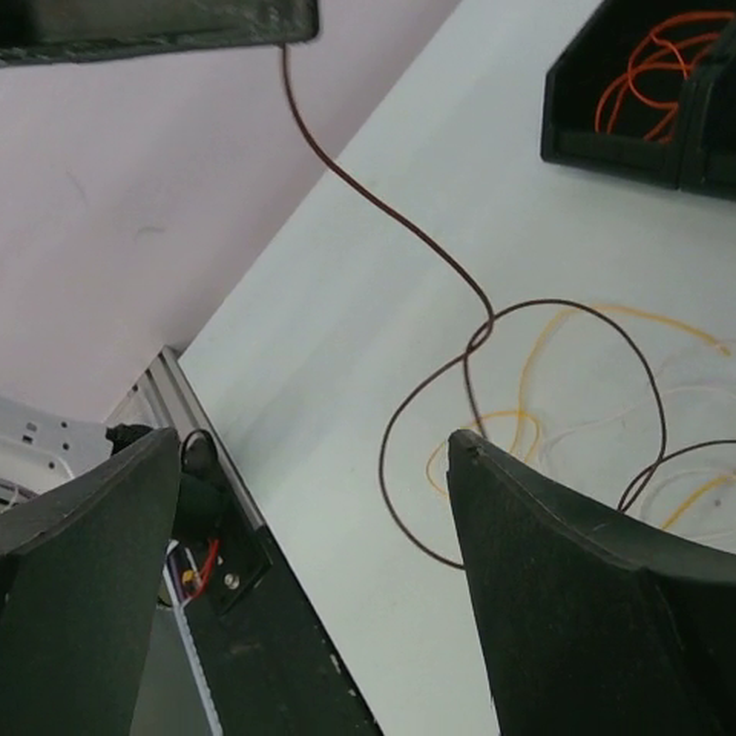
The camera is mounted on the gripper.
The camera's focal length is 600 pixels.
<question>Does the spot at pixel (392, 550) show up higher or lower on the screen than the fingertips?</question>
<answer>lower</answer>
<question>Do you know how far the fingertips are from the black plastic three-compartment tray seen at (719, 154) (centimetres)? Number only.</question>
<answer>36.6</answer>
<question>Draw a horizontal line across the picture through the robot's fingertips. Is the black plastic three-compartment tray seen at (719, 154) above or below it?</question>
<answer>above</answer>
